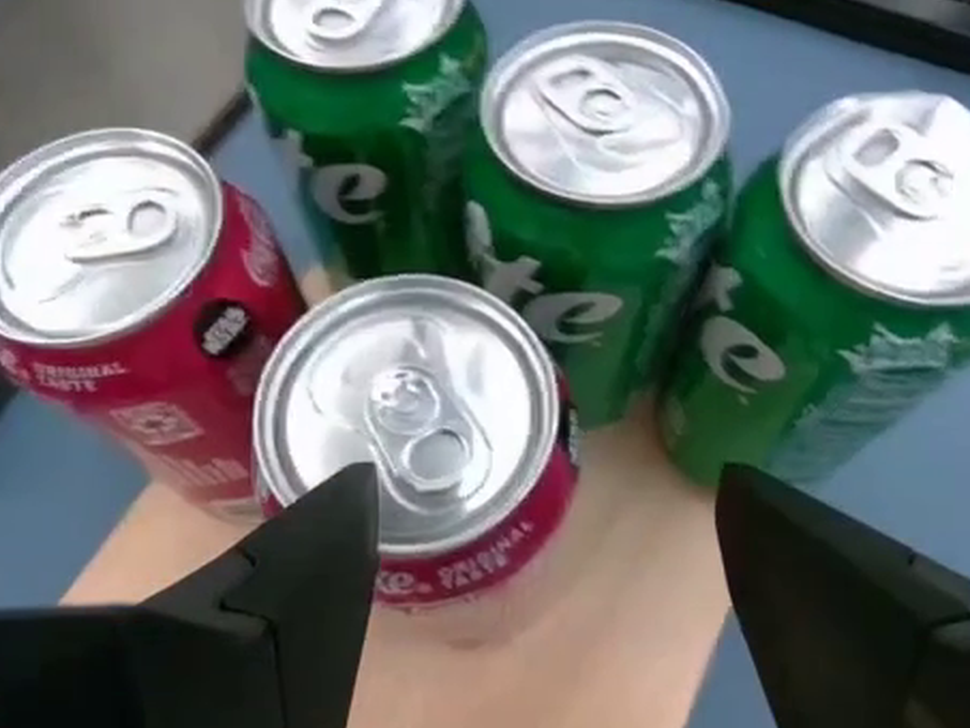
I wonder which is closer to the gripper fingertips, the slim can at pixel [410, 384] or the canned beverage at pixel [891, 232]. -> The slim can.
